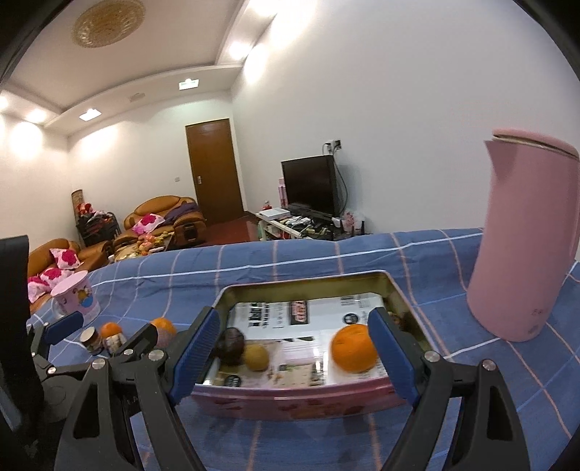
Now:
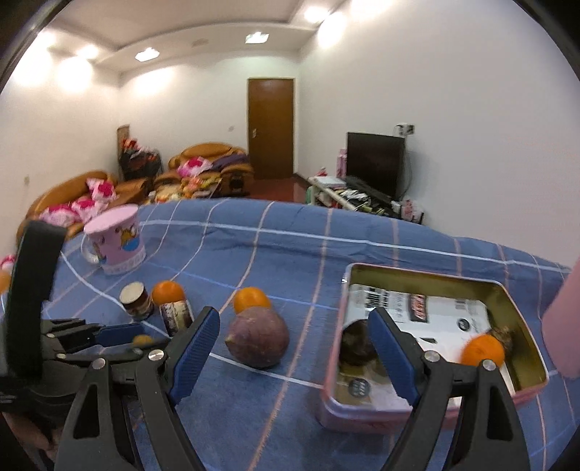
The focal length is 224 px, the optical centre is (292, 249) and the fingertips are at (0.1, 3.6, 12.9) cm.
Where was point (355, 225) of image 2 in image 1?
[241, 254]
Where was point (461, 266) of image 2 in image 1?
[342, 265]
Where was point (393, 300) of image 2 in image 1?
[274, 310]
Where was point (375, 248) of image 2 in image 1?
[256, 270]
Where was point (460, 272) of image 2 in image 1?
[343, 271]
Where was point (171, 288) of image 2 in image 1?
[111, 327]
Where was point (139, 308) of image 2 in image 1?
[93, 344]
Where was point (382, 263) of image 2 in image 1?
[262, 281]
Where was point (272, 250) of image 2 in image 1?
[182, 288]
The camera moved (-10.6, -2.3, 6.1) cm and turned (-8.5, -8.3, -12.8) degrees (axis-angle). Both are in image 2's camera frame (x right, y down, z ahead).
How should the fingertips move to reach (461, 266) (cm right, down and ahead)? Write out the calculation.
Match in image 1: (342, 265)
Lens distortion: too large to triangulate
Depth ≈ 22.3 cm
Right of the camera ≈ 21.5 cm
Down from the camera ≈ 2.1 cm
Offset = (right, down, depth) − fingertips = (21.5, 2.1, 22.3) − (0.1, 3.6, 12.9) = (21.4, -1.5, 9.4) cm
Is that point where the fingertips would close? no
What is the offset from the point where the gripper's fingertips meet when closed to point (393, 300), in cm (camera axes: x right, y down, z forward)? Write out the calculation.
Match in image 1: (274, 310)
Lens distortion: too large to triangulate
Depth ≈ 22.4 cm
Right of the camera ≈ 11.2 cm
Down from the camera ≈ 5.6 cm
Offset = (right, down, depth) − fingertips = (11.2, 5.6, 22.4) − (0.1, 3.6, 12.9) = (11.1, 2.0, 9.5) cm
Is that point where the fingertips would close? no
